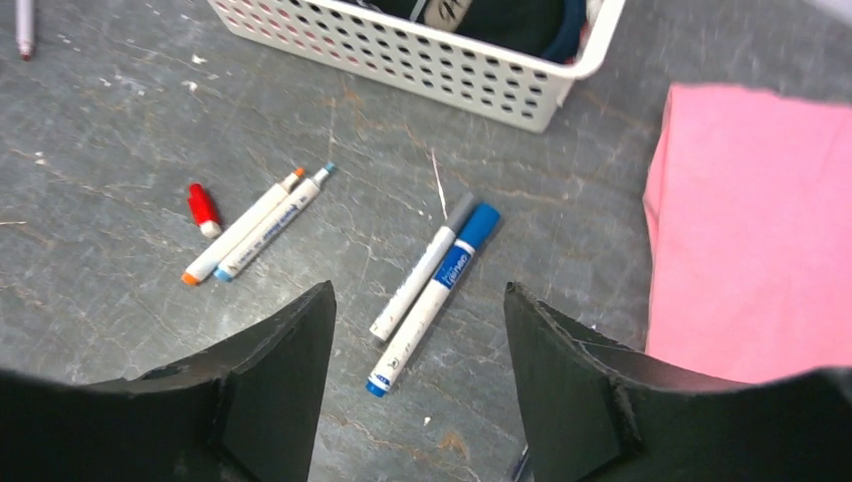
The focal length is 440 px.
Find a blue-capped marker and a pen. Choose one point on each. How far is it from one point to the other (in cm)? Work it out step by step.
Blue-capped marker: pixel (483, 221), depth: about 29.1 cm
Pen: pixel (383, 326), depth: about 27.9 cm
Difference in the image plane: about 9.5 cm
Depth difference = 29.1 - 27.9 = 1.2 cm
Total distance = sqrt(difference in the image plane^2 + depth difference^2) = sqrt(9.5^2 + 1.2^2) = 9.6 cm
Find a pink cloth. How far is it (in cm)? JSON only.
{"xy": [750, 186], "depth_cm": 27.0}
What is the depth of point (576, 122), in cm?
32.2
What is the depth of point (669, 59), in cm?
33.3
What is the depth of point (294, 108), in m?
0.335
